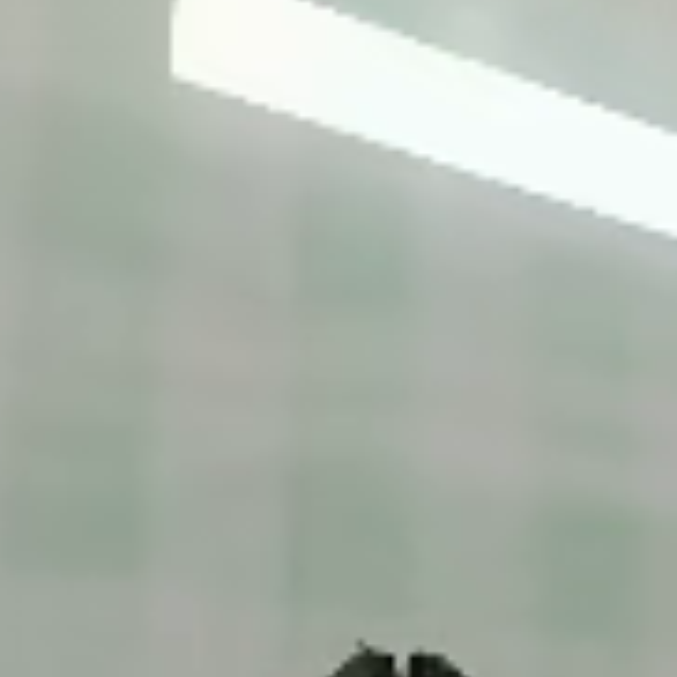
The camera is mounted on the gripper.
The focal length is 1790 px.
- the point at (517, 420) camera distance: 49.7 cm
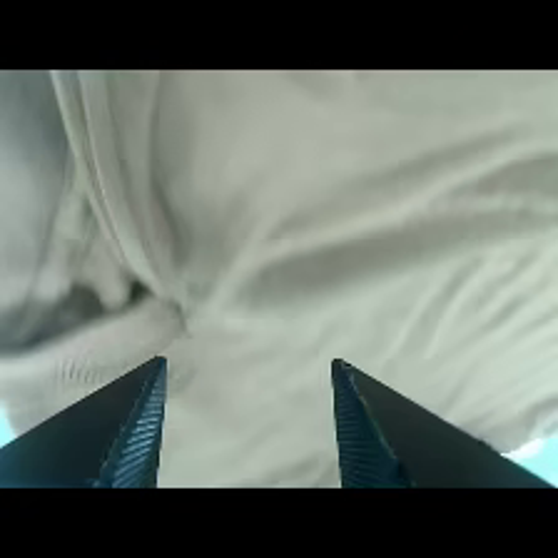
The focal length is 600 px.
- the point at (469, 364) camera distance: 33.9 cm
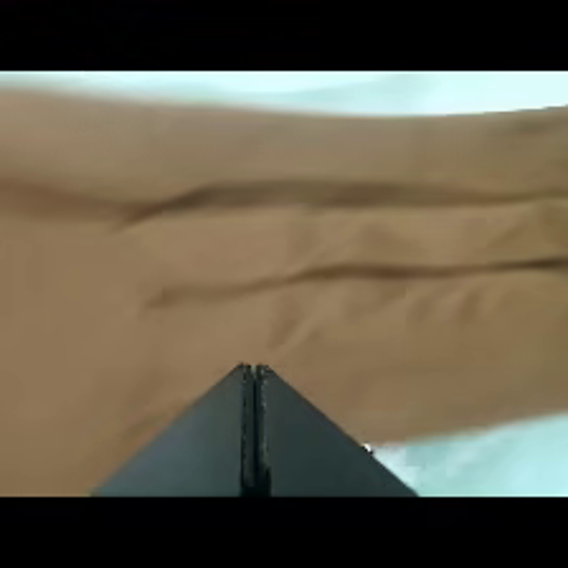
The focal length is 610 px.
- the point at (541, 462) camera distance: 49.8 cm
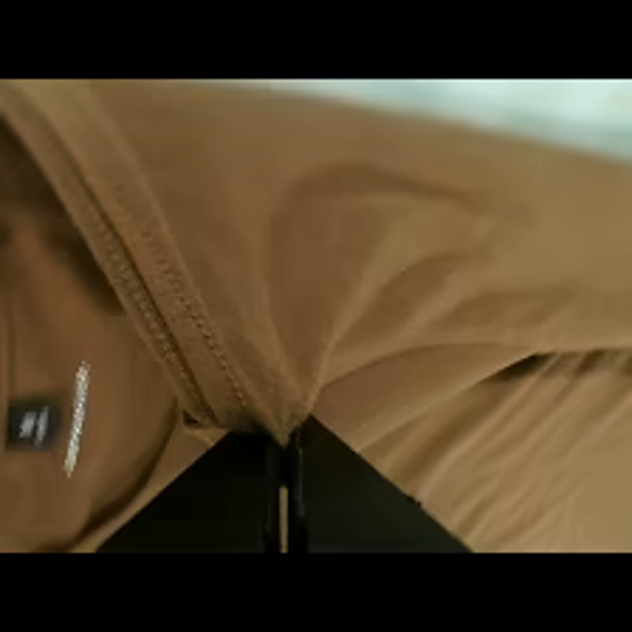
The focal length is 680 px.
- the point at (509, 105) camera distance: 29.7 cm
